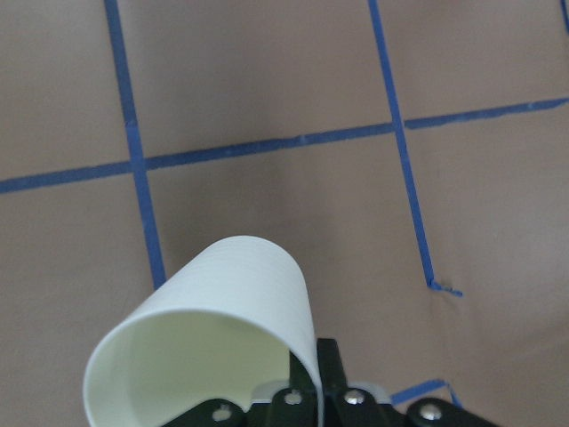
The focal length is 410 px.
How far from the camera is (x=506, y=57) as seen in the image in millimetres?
442

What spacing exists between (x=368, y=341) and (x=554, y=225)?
24.7 centimetres

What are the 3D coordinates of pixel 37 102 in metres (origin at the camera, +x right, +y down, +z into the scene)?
(-0.188, -0.085, 0.310)

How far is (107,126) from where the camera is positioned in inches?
12.71

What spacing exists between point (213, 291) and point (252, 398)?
34 mm

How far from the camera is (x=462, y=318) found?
0.397 metres

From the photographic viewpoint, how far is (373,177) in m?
0.384

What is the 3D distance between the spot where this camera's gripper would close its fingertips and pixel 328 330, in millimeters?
203

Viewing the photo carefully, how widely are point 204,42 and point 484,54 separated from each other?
29.2 centimetres

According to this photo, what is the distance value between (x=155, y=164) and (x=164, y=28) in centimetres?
11.5

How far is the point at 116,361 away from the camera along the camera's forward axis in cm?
14.6

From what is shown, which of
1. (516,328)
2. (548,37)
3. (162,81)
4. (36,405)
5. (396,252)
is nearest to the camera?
(36,405)

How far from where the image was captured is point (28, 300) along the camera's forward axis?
297 millimetres

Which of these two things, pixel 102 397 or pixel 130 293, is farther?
pixel 130 293

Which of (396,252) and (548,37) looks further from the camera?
(548,37)

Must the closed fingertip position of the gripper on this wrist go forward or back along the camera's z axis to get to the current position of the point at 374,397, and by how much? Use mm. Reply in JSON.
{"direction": "back", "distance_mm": 45}

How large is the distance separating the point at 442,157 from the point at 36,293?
370 mm

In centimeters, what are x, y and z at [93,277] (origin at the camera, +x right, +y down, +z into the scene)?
(-14.5, 4.7, 31.0)

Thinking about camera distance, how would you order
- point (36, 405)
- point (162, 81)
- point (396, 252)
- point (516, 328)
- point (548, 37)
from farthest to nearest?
point (548, 37) > point (516, 328) > point (396, 252) > point (162, 81) > point (36, 405)

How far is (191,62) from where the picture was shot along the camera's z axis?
346 mm

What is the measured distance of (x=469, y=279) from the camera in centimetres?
40.3

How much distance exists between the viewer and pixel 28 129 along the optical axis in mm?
307

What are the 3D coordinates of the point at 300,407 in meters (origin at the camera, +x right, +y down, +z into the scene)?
(0.004, 0.051, 0.109)

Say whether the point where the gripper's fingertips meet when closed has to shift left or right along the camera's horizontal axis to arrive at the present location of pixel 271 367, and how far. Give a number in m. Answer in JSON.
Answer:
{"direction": "left", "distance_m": 0.019}

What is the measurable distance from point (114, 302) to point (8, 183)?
11.5 centimetres

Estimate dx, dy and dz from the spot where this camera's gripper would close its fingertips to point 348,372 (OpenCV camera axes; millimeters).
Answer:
(42, 79, 199)

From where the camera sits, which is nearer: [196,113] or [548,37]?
[196,113]
